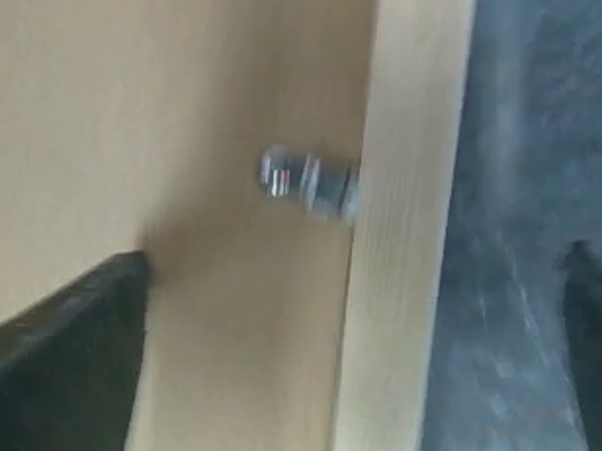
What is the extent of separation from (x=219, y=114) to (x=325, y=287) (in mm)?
37

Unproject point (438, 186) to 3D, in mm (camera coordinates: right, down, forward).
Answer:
(25, -7, 149)

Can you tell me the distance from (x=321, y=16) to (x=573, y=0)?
1.79 inches

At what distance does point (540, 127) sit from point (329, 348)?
0.186ft

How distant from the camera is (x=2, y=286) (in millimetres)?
160

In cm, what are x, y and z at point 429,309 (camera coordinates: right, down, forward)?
(2.4, 1.5, 15.6)

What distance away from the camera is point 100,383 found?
0.407 ft

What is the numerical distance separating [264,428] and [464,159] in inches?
2.53

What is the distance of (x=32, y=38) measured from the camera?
146 mm

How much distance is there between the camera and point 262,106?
14.7 centimetres

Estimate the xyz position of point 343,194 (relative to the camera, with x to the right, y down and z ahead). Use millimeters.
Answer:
(8, -6, 151)

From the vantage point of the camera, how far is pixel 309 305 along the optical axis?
0.158 meters

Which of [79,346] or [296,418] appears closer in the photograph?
[79,346]

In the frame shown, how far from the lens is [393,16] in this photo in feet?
0.462

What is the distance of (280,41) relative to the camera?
0.472 ft

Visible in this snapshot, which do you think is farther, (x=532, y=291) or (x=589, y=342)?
(x=532, y=291)

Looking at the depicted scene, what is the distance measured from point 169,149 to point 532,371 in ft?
0.270

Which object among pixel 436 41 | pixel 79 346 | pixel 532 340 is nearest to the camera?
pixel 79 346

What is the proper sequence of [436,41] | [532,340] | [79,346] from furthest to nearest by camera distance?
[532,340] > [436,41] > [79,346]

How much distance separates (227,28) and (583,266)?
0.071 metres

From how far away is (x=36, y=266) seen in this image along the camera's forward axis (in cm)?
15.8

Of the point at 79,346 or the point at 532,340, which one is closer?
the point at 79,346

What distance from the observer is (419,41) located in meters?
0.142
